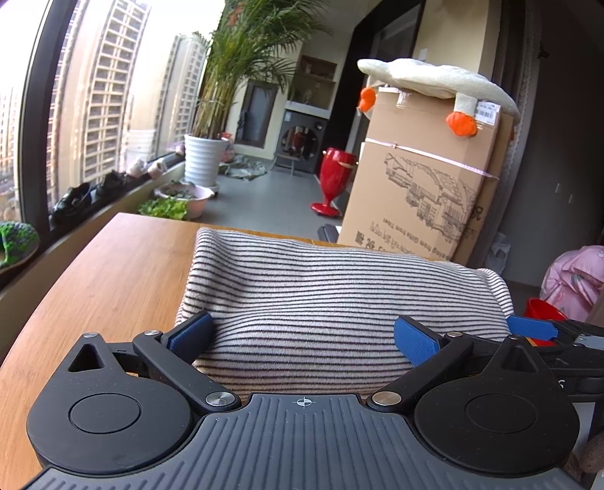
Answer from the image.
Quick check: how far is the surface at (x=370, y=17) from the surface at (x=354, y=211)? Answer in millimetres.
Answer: 3106mm
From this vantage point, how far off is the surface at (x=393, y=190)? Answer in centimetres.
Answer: 87cm
